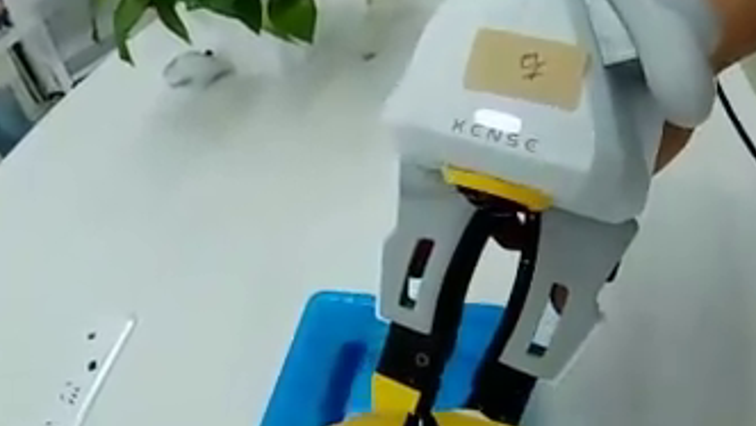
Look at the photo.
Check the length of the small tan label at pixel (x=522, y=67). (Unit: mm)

about 25 millimeters

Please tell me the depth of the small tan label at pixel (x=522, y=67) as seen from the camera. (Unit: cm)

about 10.0 centimeters

